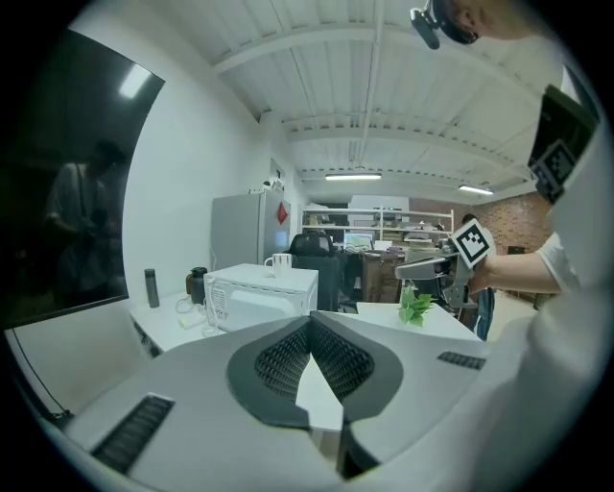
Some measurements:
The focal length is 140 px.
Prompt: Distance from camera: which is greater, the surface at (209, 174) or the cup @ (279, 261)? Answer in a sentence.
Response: Of the surface at (209, 174) and the cup @ (279, 261), the camera is farther from the surface at (209, 174).

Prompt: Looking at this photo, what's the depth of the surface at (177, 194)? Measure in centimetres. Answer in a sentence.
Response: Measured from the camera, the surface at (177, 194) is 77.3 centimetres away.

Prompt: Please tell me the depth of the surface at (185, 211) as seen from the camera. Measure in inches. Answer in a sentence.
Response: The surface at (185, 211) is at a depth of 33.9 inches.

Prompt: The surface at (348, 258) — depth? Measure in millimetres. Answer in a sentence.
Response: From the lens, the surface at (348, 258) is about 1856 millimetres away.

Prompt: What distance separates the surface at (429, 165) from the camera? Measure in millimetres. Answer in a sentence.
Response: Relative to the camera, the surface at (429, 165) sits at a depth of 2423 millimetres.

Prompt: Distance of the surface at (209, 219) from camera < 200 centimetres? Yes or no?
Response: yes

